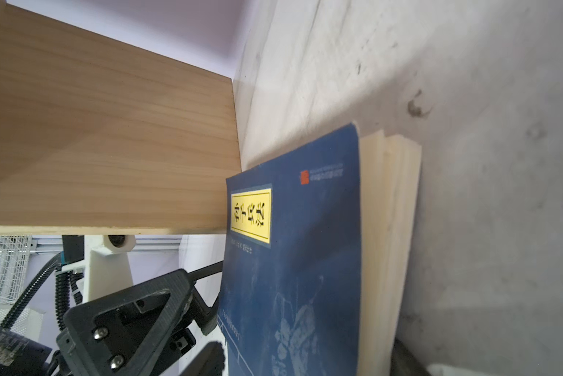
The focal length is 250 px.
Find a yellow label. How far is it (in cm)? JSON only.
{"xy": [250, 214], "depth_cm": 17.4}
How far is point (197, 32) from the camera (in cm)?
29.6
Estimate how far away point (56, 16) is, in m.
0.258
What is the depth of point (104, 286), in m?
0.209
